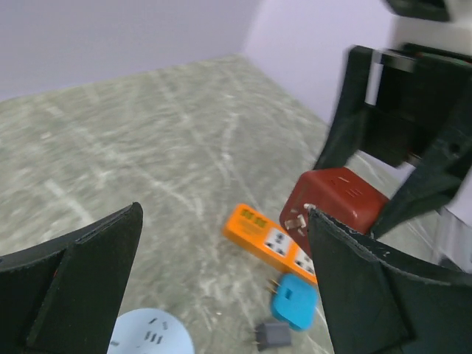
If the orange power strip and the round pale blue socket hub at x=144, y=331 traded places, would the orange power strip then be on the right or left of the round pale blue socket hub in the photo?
left
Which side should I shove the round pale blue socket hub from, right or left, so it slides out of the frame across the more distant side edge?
left
